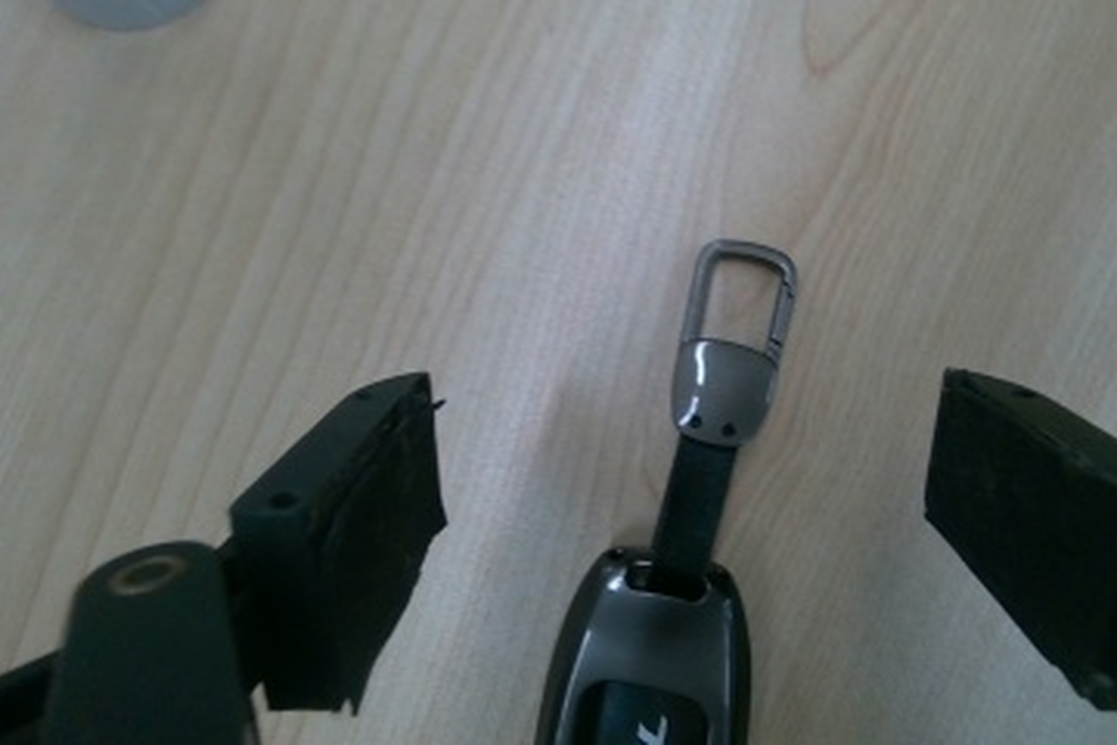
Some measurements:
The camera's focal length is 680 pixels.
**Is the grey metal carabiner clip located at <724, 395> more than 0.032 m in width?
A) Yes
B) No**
B) No

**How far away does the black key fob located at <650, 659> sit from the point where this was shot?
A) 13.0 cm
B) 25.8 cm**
A) 13.0 cm

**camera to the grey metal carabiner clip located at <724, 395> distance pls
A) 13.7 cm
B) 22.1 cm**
A) 13.7 cm

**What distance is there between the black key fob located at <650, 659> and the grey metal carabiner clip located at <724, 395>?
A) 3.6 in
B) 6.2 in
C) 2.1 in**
C) 2.1 in

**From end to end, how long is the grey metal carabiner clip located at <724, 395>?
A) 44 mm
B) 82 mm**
A) 44 mm

